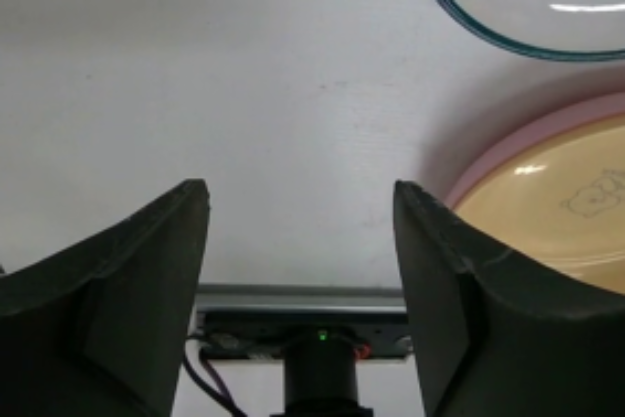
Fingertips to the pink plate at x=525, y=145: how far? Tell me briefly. From the fingertips, the distance to the pink plate at x=525, y=145 comes to 6.3 inches.
